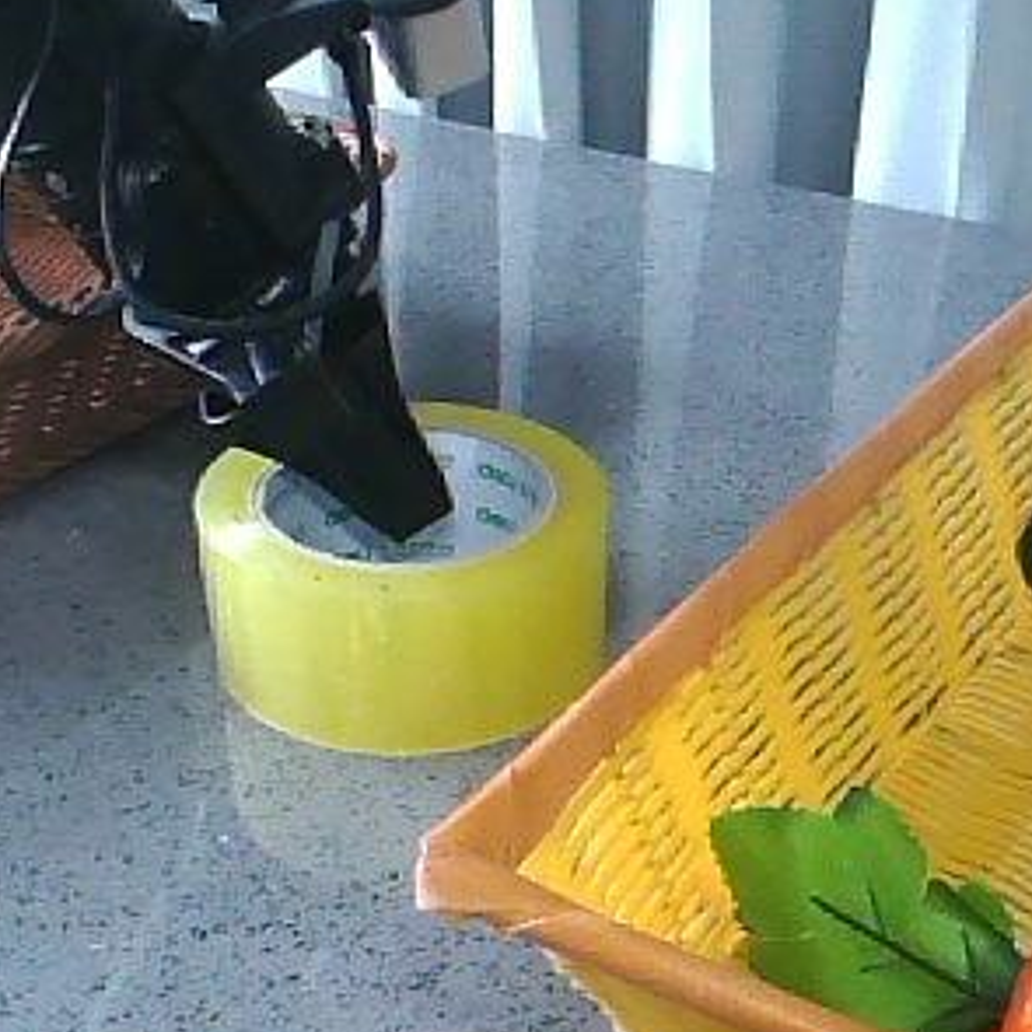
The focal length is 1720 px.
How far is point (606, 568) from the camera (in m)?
0.533
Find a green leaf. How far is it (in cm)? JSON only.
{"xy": [851, 925], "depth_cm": 32.2}
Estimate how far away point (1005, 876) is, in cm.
40.2
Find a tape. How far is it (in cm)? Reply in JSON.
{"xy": [446, 638], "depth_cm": 43.6}
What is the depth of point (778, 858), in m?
0.315
